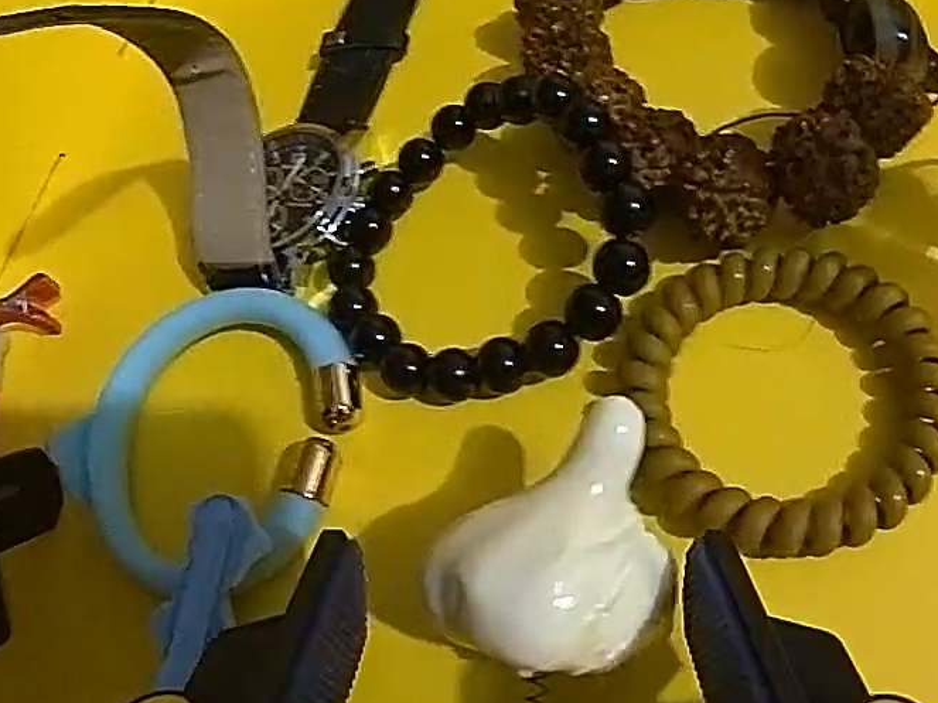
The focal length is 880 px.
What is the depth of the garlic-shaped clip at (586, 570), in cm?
11.9
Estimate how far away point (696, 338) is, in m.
0.152
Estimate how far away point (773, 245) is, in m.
0.154
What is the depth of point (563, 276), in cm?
16.7
